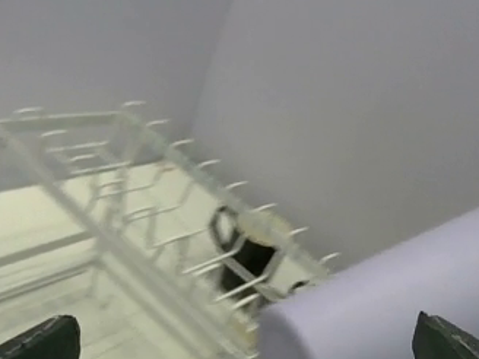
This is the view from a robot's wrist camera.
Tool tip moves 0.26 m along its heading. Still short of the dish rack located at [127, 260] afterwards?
No
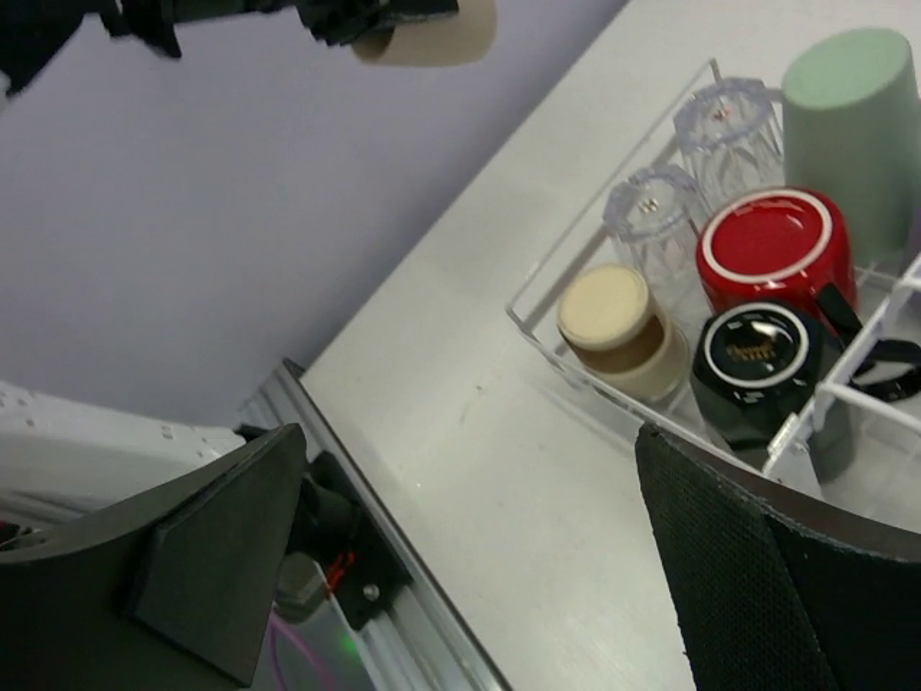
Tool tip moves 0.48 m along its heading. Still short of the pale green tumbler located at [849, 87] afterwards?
No
